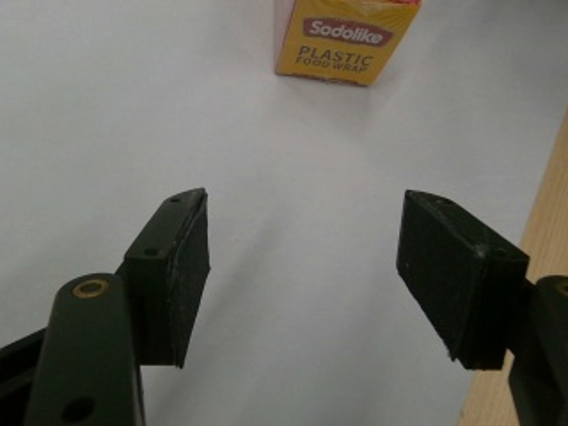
distance from camera to point (368, 64):
191 mm.
distance camera to the plastic-wrap box at (345, 41):
178 mm.
point (389, 249) behind point (47, 194) (depth):
24 mm.
estimated depth of point (410, 54):
224 mm.
point (478, 309) vs point (497, 165) closest:
Point (478, 309).
